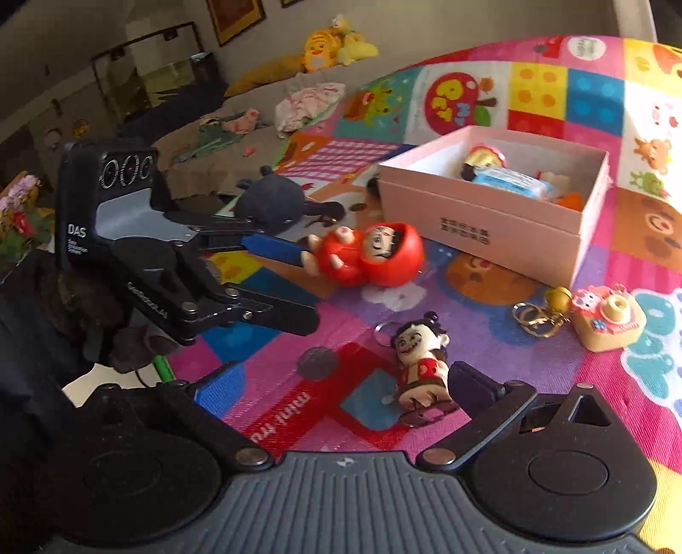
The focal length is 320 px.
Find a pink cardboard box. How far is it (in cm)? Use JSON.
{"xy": [538, 239], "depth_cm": 20.5}
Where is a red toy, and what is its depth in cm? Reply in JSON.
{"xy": [387, 255], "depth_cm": 22.6}
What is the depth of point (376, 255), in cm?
22.9
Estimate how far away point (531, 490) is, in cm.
4.0
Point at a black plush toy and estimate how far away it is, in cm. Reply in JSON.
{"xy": [273, 203], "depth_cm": 34.5}
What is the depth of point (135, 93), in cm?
191.4
